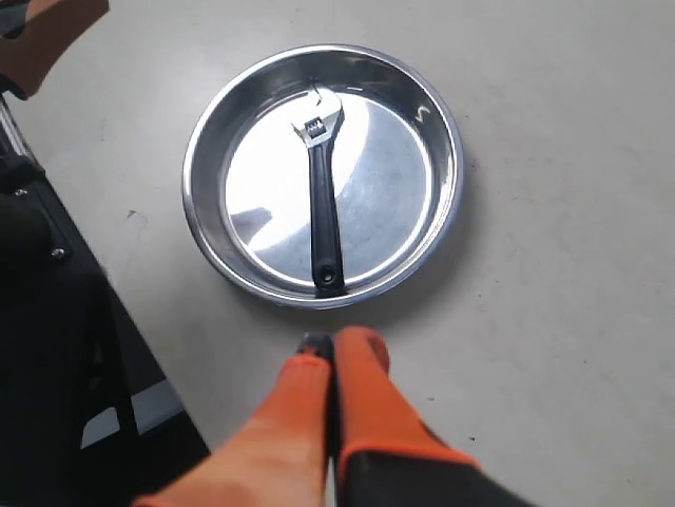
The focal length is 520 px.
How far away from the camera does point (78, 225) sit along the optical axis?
490 millimetres

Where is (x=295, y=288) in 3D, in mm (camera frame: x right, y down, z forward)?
(-34, 48, 432)

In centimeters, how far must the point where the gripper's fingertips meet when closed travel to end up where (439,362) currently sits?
30.7

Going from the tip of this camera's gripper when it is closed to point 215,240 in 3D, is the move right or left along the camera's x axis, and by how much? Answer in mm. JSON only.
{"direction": "left", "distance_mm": 100}

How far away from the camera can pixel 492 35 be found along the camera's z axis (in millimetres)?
488

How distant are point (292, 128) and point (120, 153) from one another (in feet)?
0.561

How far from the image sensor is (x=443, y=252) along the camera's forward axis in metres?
0.433

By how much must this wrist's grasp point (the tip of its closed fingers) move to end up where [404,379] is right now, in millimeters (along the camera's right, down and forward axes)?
(54, 84, 287)

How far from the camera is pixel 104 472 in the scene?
0.433 metres

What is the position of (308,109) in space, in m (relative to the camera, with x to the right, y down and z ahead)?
(-0.026, -0.113, 0.483)

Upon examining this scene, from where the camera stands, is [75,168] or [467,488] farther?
[75,168]

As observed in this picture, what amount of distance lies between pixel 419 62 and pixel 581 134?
15.8cm

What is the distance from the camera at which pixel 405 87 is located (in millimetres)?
460

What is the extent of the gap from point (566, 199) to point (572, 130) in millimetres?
63

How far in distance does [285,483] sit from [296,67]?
453 millimetres

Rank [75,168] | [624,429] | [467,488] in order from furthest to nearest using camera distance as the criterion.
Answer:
[75,168]
[624,429]
[467,488]

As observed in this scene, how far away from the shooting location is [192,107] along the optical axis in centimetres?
51.1

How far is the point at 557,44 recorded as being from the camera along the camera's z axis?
0.476 m

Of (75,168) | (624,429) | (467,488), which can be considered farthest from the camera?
(75,168)

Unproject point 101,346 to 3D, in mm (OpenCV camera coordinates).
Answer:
(-207, 102, 462)

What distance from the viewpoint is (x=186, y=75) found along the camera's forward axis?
52.2 centimetres

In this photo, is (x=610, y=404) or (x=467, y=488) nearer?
(x=467, y=488)

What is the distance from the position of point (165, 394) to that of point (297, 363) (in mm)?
387

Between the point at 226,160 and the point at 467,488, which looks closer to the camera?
the point at 467,488

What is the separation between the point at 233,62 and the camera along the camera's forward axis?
519 mm

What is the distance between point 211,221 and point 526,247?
0.867 ft

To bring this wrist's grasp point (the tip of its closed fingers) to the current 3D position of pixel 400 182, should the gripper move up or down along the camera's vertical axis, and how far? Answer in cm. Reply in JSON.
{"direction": "up", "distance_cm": 7.5}
